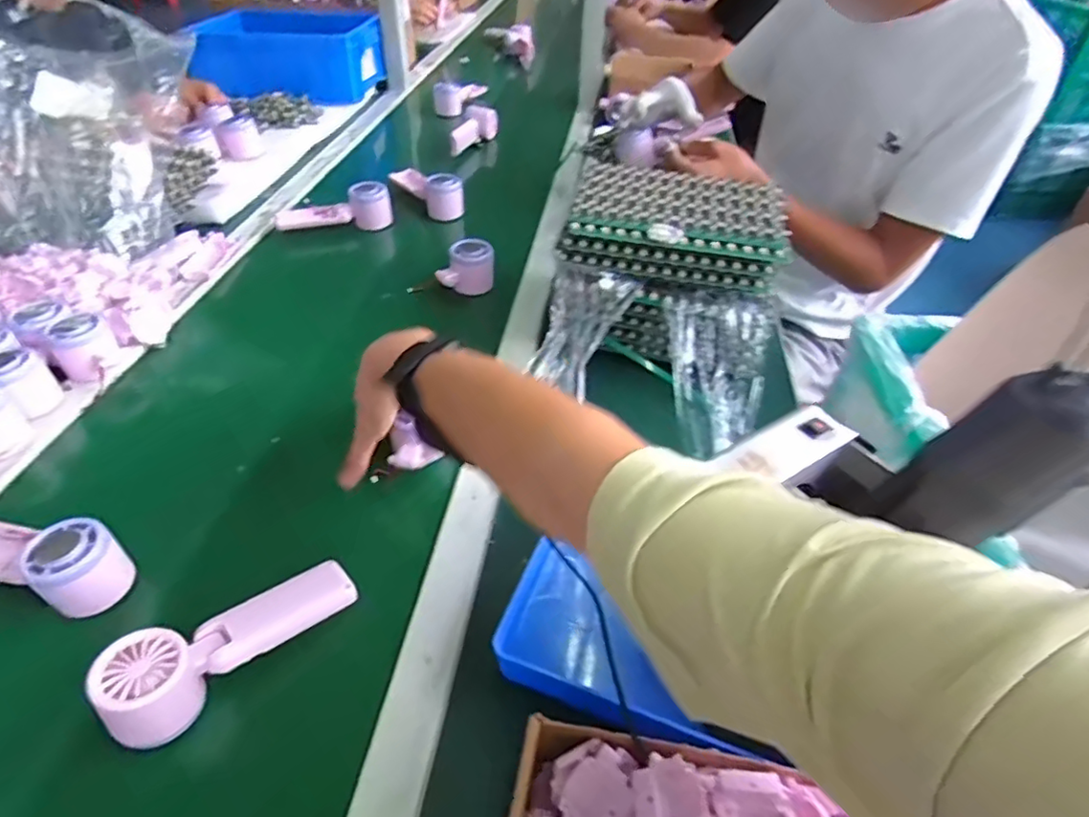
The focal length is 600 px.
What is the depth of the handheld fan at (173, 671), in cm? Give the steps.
Edges: (98, 718), (336, 561)
Actual size ≈ 19.8 cm
Size in the image = √((336 - 98)² + (718 - 561)²) = 285 px
Depth = focal length · actual size / size in the image = 600 · 19.8 / 285 = 41.7 cm
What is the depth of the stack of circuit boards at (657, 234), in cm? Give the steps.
Edges: (569, 214), (788, 248)
Actual size ≈ 24.8 cm
Size in the image = √((788 - 569)² + (248 - 214)²) = 222 px
Depth = focal length · actual size / size in the image = 600 · 24.8 / 222 = 67.0 cm
